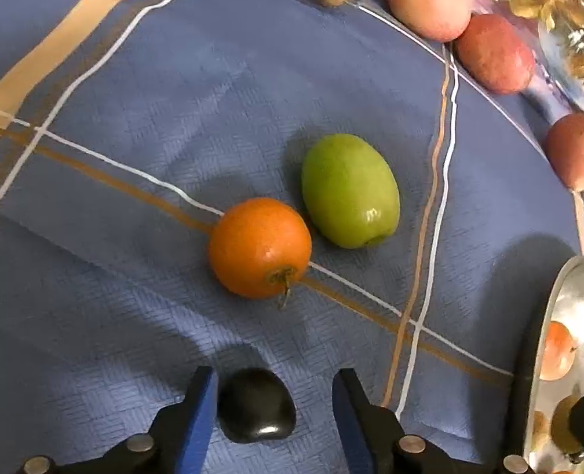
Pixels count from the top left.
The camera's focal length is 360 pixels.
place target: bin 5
Tell me the distance from the viewpoint to the spot near column 256, row 411. Spell it out.
=> Four inches
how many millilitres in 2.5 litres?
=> 2500 mL
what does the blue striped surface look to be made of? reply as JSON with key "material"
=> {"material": "fabric"}
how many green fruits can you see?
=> There is one green fruit.
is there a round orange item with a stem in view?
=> Yes, there is a round orange item with a stem.
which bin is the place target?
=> Bin 5
Measure how far the spot near column 256, row 411 and the point at column 66, row 23 are from each other. Spell it out.
=> Nine inches
